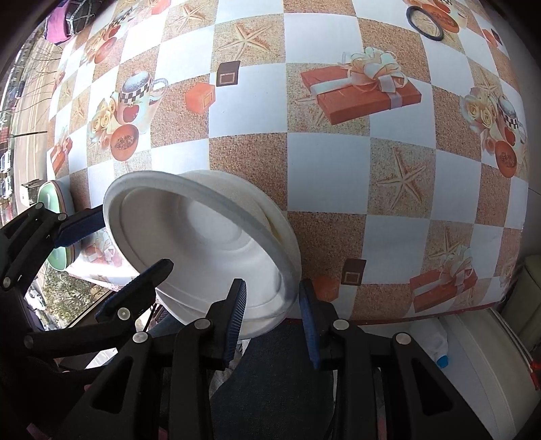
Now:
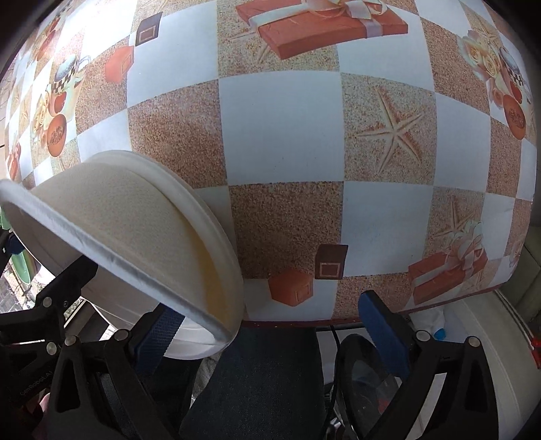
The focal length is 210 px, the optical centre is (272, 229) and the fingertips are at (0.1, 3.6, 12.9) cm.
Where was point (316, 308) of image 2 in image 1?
[340, 308]
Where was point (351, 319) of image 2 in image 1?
[364, 321]
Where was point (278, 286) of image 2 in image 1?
[314, 287]
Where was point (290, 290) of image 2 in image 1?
[322, 292]
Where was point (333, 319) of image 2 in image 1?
[351, 319]
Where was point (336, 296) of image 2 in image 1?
[355, 299]
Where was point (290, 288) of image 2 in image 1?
[321, 290]
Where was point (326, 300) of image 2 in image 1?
[347, 301]
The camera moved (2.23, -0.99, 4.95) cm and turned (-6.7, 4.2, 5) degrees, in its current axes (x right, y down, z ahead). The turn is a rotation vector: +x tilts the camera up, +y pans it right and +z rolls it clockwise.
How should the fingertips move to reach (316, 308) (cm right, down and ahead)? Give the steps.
In image 1: (340, 308)
Lens distortion: small
Corrected for the turn = (340, 308) rotated by (6.7, -4.2, -5) degrees = (327, 275)
Shift in y = 275 − 308 = -33 px
Pixels from centre = 275 − 229 = 46 px
Depth = (focal length × move down − pixels from centre × move ahead) ÷ shift = (210 × (-0.99) − 46 × 4.95) ÷ (-33) = (-207.9 − 227.7) ÷ (-33) = -435.6 ÷ (-33) = 13.2 cm
Right of the camera ≈ 2.9 cm
Down from the camera ≈ 5.3 cm
From the fingertips = (right, down, depth) − fingertips = (2.9, 5.3, 13.2) − (0.1, 3.6, 12.9) = (2.8, 1.7, 0.3) cm
Is that point where the fingertips would close? maybe
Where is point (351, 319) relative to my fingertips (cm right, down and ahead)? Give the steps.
In image 1: (364, 321)
Lens distortion: too large to triangulate
Depth ≈ 14.1 cm
Right of the camera ≈ 6.0 cm
Down from the camera ≈ 6.8 cm
From the fingertips = (right, down, depth) − fingertips = (6.0, 6.8, 14.1) − (0.1, 3.6, 12.9) = (5.9, 3.2, 1.2) cm
Is that point where the fingertips would close? no
